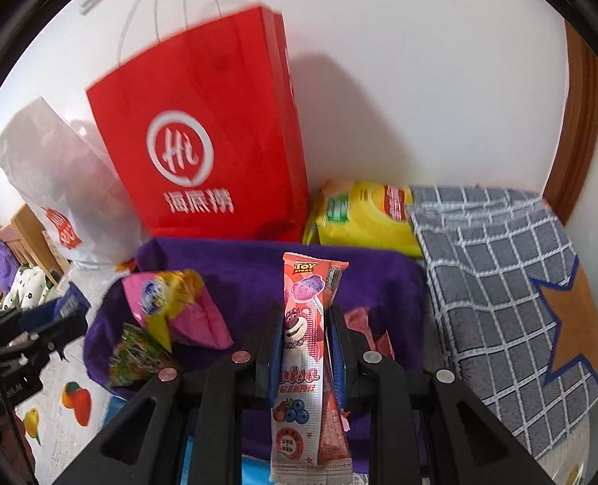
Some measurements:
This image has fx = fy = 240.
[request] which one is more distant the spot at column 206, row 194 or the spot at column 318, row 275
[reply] That's the spot at column 206, row 194.
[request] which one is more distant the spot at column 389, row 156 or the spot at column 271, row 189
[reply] That's the spot at column 389, row 156.
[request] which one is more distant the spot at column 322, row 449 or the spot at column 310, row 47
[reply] That's the spot at column 310, row 47.
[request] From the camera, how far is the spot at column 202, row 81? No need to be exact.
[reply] About 15 cm.
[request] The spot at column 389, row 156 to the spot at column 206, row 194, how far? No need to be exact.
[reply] I'd say 24 cm.
